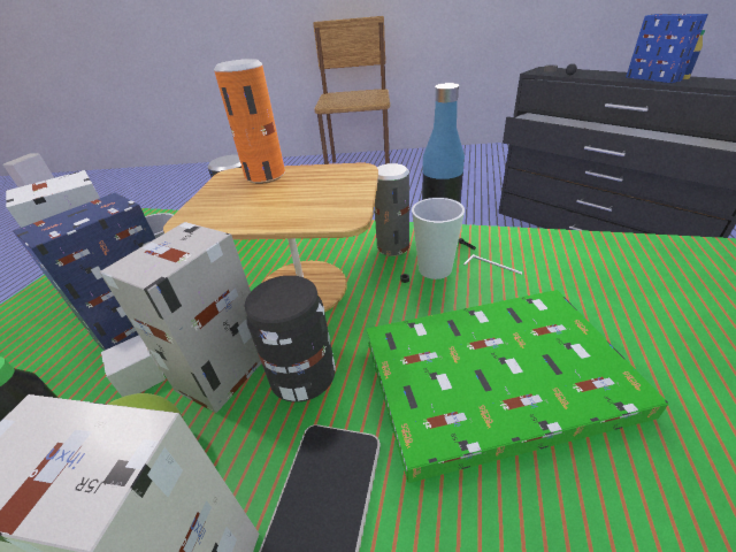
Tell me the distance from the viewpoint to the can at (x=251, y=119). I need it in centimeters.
43.0 centimeters
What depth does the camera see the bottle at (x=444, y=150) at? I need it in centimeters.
52.0 centimeters
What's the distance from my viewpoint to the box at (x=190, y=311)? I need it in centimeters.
33.0 centimeters
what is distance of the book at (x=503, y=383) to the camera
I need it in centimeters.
36.7 centimeters
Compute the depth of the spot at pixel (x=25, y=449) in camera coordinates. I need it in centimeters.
18.6 centimeters
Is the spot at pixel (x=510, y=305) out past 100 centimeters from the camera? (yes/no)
no
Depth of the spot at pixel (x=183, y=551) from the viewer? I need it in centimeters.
20.6 centimeters
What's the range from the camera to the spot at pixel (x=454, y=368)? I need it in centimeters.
38.5 centimeters
